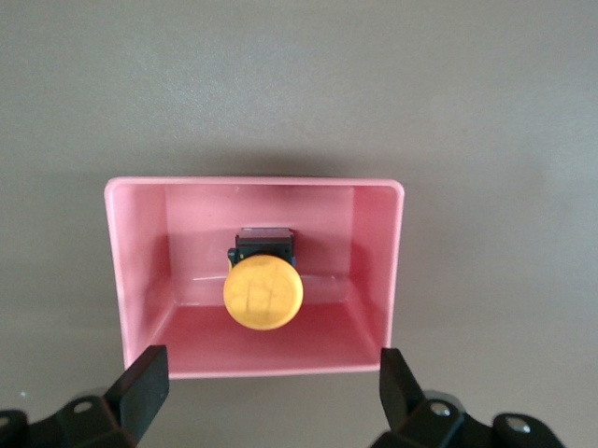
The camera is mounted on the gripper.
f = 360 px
1. Which way should I jog the tool to line it up with the pink bin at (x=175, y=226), left or right?
[A] right
[B] left
[B]
2. What lateral and vertical jog brings the TCP onto the line toward the yellow button?
[A] left by 1 centimeter, down by 3 centimeters
[B] left by 1 centimeter, up by 3 centimeters
[B]
3. How far forward along the approach axis does the pink bin sit relative to the gripper's fingertips?
[A] 5 centimeters
[B] 3 centimeters
[C] 2 centimeters
[D] 9 centimeters
[D]
